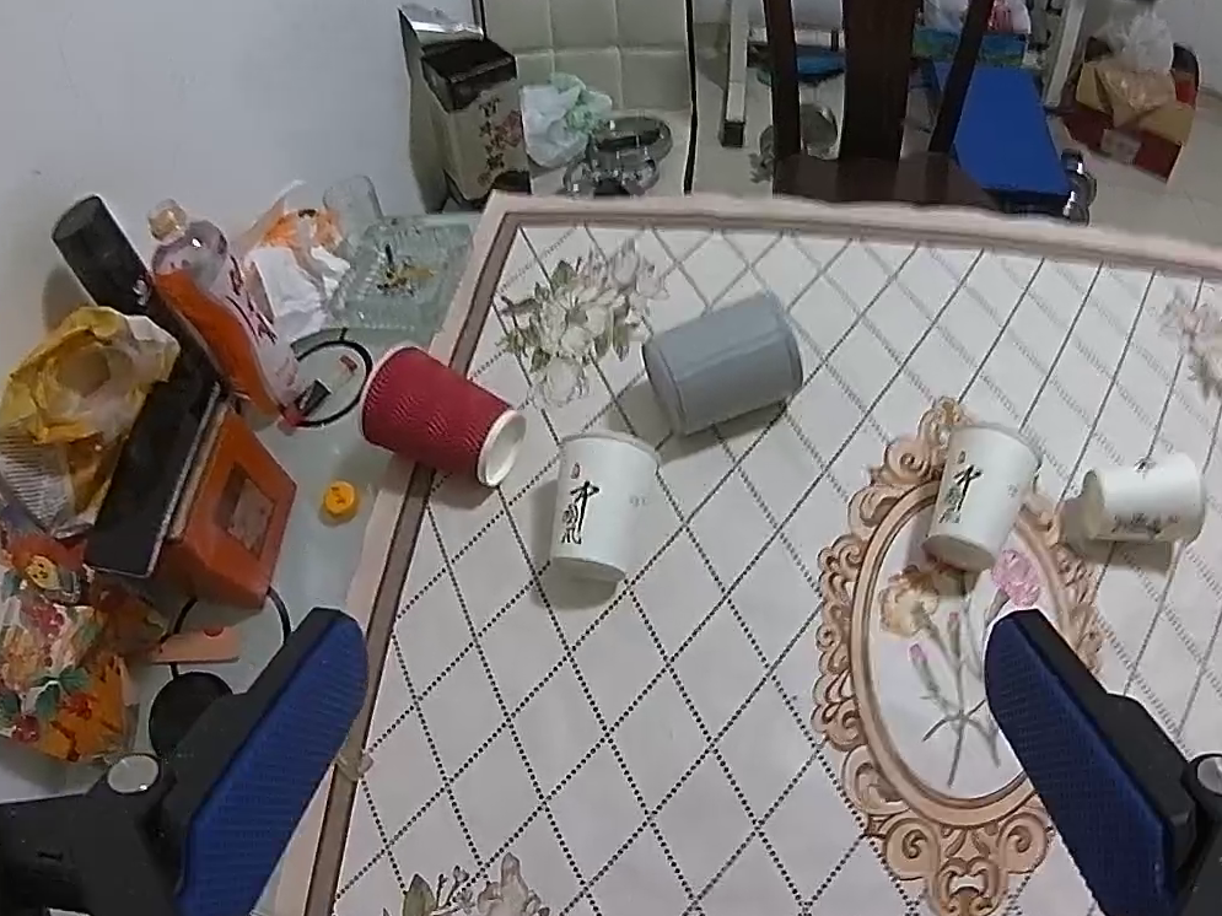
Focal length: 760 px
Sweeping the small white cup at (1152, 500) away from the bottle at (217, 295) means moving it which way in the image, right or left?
right

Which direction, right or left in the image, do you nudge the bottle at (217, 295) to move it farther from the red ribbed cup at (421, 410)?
left

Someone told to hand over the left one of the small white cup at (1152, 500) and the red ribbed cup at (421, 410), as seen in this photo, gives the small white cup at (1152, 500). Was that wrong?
yes

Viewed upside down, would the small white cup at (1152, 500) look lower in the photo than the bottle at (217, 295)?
no

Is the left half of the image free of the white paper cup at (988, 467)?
yes

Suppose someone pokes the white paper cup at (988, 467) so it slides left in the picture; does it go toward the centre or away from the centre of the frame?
toward the centre

